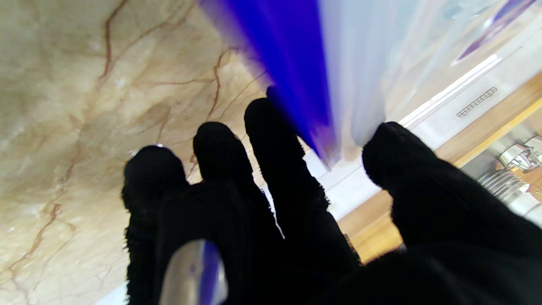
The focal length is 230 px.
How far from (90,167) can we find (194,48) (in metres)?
0.090

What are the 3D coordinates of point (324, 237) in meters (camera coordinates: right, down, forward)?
(0.022, 0.036, 0.096)

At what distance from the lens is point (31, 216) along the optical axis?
0.133 metres

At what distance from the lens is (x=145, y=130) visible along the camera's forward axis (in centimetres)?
13.0

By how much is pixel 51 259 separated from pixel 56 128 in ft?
0.535

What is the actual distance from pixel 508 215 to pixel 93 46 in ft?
0.449

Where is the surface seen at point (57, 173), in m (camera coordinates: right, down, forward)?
(-0.110, 0.011, 0.118)

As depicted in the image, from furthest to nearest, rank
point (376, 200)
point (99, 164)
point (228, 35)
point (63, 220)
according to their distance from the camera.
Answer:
point (376, 200)
point (63, 220)
point (99, 164)
point (228, 35)

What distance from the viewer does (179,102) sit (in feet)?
0.419

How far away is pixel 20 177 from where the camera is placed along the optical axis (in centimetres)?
10.7

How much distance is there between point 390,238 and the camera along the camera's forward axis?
362 mm

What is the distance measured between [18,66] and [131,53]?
0.034 meters

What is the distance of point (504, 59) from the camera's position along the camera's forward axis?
390 millimetres

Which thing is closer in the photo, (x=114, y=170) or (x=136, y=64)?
(x=136, y=64)

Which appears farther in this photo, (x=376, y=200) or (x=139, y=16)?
(x=376, y=200)

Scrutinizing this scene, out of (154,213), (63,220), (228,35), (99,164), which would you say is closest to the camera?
(154,213)

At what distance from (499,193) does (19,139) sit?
0.502 m

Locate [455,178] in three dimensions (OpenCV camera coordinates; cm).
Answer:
(5.4, 0.8, 6.7)

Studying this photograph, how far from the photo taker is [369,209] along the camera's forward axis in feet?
1.258

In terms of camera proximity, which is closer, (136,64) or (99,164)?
(136,64)

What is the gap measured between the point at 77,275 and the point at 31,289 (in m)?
0.042

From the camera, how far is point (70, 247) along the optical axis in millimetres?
192

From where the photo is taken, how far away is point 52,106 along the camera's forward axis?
9.0 cm
